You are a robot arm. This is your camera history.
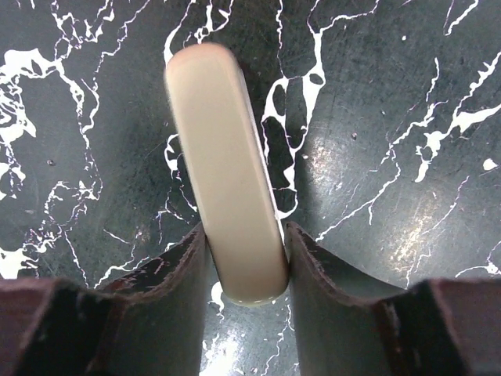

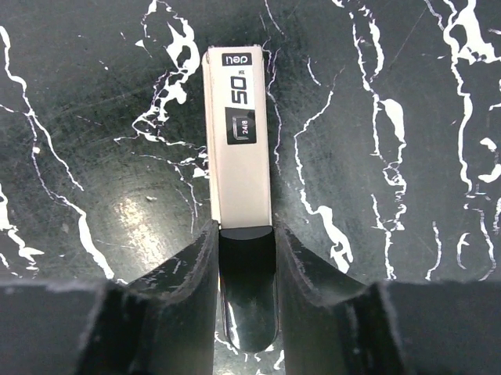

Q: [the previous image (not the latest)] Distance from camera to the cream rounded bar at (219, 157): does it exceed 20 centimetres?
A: no
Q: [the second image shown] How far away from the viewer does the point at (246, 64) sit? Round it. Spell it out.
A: thirteen centimetres
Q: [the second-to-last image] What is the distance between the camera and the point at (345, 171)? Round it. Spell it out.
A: sixteen centimetres
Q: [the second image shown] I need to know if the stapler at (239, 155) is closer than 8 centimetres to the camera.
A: no
